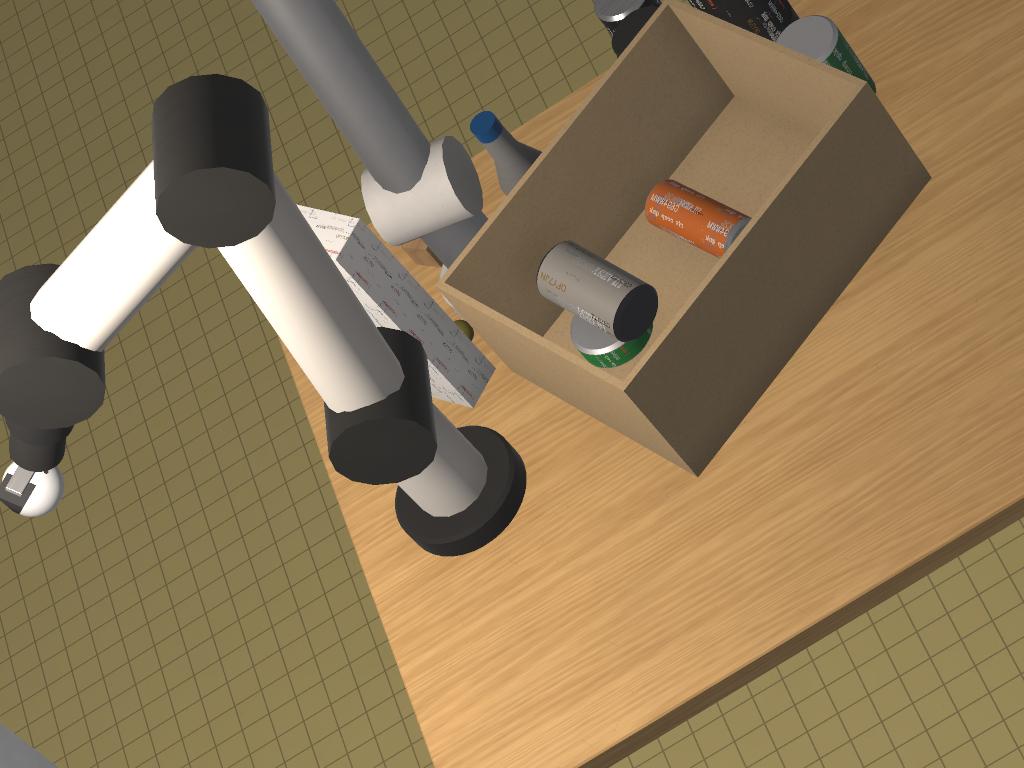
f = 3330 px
camera depth of the can at pixel (694,217):
3.5 m.
camera-nearest of the surface at (486,452) and the surface at (28,135):
The surface at (486,452).
camera range to the surface at (813,222):
3.4 m.
the surface at (798,261) depth estimate:
3.4 m.
the surface at (774,165) distance from viewpoint:
3.6 m.
distance from camera to the surface at (469,466):
3.5 m.
